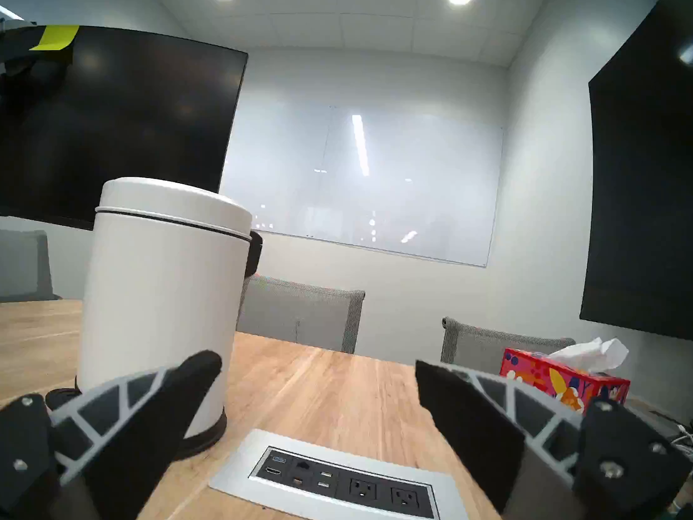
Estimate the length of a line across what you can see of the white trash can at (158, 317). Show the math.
True size ≈ 15.2 cm
Endpoints: (83, 307), (235, 328)
Apparent size = √((235 - 83)² + (328 - 307)²) = 153 px
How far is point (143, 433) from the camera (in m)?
0.069
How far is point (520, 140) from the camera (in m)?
2.015
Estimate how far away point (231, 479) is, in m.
0.271
